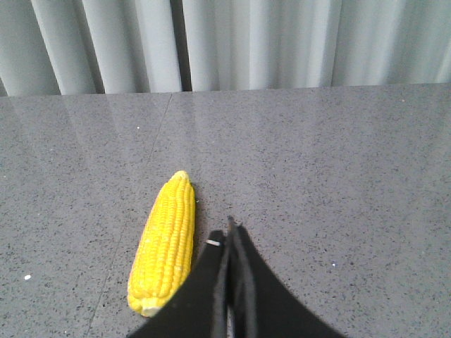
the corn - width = 4.9 centimetres.
